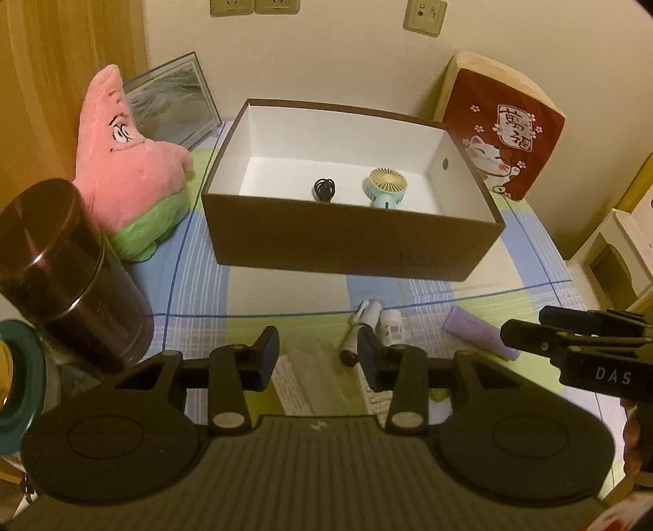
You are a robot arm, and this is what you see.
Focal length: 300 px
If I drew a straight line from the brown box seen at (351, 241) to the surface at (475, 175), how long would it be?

A string stretched from the brown box seen at (351, 241) to the surface at (475, 175) would measure 21.2 centimetres.

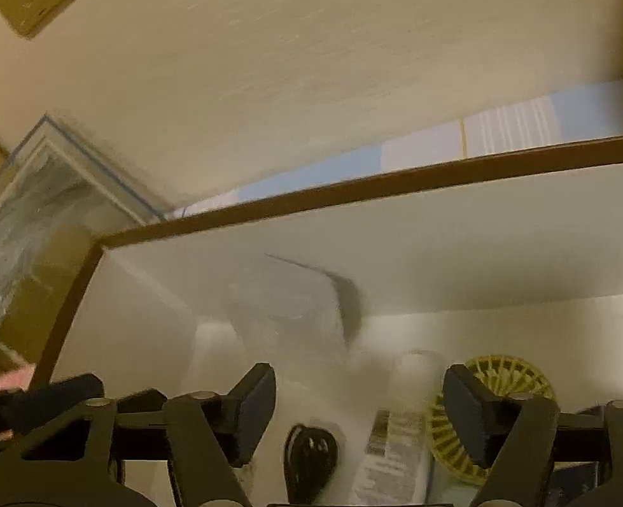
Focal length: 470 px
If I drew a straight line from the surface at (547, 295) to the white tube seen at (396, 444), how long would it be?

A string stretched from the surface at (547, 295) to the white tube seen at (396, 444) would measure 11.3 centimetres.

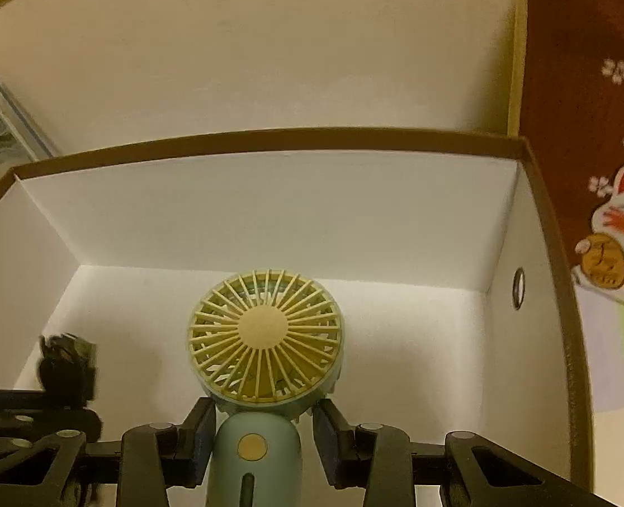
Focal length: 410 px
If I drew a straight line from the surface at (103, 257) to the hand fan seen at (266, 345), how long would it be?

A string stretched from the surface at (103, 257) to the hand fan seen at (266, 345) would measure 24.2 centimetres.

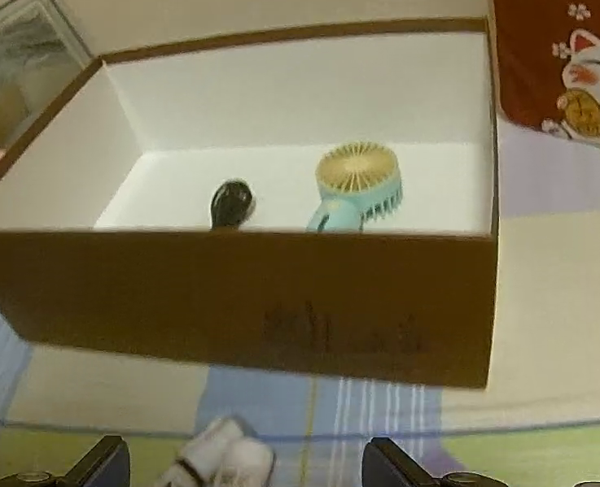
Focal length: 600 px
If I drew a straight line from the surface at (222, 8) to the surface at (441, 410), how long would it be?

A string stretched from the surface at (222, 8) to the surface at (441, 410) would measure 50.3 centimetres.

